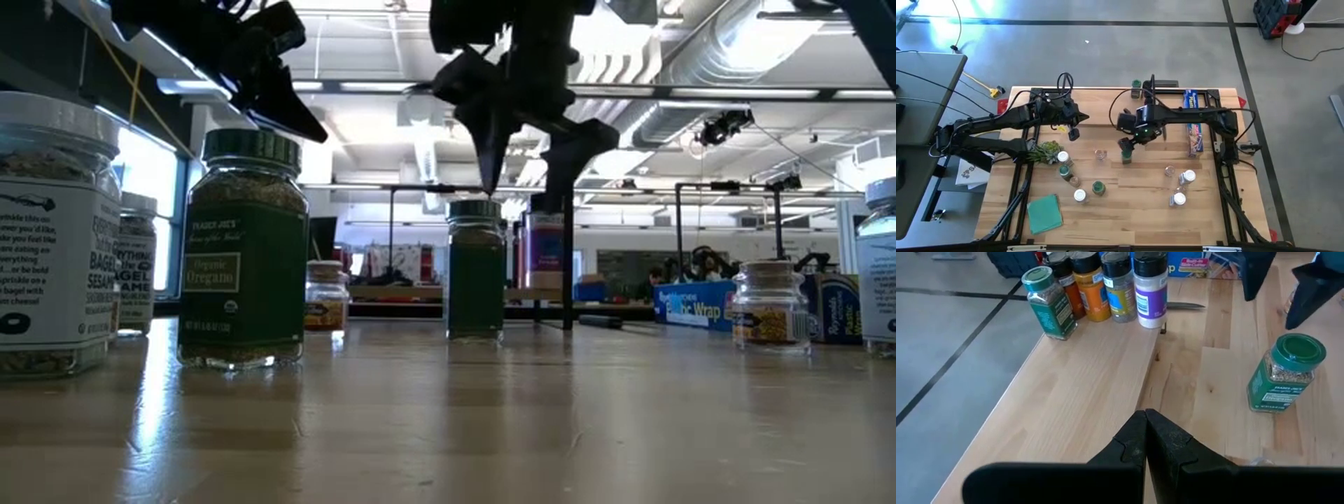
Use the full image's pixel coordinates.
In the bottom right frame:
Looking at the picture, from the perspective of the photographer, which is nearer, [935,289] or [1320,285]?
[1320,285]

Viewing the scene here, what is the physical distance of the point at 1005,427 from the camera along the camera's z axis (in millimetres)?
300

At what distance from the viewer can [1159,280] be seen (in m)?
0.302

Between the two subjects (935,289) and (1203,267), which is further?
(935,289)

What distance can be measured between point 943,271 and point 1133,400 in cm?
336.4

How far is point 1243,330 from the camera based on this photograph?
0.394 meters

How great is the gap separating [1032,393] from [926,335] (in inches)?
88.76

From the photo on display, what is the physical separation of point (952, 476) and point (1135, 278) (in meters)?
0.341

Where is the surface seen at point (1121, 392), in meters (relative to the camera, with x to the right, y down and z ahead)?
(-0.001, 0.016, 0.305)

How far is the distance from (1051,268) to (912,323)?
99.47 inches

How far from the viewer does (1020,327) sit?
5.822 ft

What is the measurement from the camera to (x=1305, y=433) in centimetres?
28.0

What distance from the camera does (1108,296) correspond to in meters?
0.355

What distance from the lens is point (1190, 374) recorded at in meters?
0.357

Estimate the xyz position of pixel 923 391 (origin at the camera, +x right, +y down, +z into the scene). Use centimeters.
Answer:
(-136.3, 7.4, 154.4)

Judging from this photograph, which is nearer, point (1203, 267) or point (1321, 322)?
point (1321, 322)

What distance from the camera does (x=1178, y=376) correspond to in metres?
0.358
